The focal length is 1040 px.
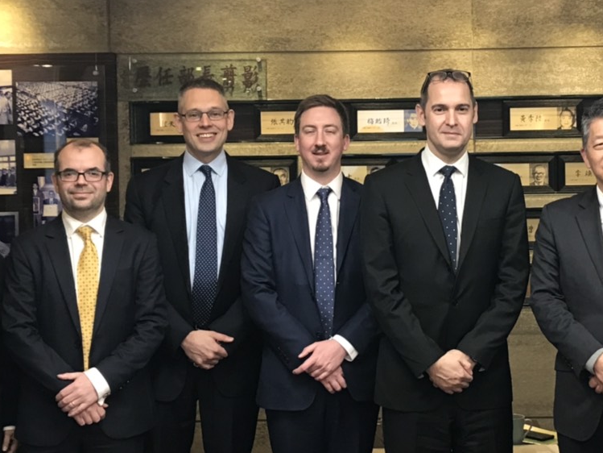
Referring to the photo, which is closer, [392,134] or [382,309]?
[382,309]

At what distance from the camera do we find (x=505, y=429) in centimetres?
356

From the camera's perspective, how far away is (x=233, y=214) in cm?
397

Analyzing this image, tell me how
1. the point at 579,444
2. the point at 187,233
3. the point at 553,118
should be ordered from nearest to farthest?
the point at 579,444, the point at 187,233, the point at 553,118

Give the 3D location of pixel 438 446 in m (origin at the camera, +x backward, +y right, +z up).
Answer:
(-3.55, 0.47, -0.75)

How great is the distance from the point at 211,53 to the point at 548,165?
2.12 metres

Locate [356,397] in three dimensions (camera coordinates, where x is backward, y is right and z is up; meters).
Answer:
(-3.66, 0.19, -0.60)

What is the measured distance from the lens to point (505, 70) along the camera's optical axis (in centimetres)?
603

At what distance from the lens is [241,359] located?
12.7 ft

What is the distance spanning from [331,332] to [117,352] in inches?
28.9

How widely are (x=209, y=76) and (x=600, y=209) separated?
325 centimetres

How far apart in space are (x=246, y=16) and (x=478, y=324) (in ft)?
10.6

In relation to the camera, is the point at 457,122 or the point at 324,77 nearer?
the point at 457,122

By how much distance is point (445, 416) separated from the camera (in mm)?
3527

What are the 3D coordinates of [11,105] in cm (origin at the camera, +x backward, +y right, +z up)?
(-622, -169, 71)

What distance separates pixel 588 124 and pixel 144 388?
1.79m

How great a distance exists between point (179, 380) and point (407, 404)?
0.90 metres

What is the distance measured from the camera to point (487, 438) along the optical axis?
3518 mm

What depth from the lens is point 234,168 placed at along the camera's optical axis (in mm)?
4084

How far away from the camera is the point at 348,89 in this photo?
612cm

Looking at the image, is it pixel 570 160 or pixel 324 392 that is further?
pixel 570 160

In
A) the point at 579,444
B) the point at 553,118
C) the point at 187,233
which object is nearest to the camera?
the point at 579,444

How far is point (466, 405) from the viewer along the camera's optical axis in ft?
11.5
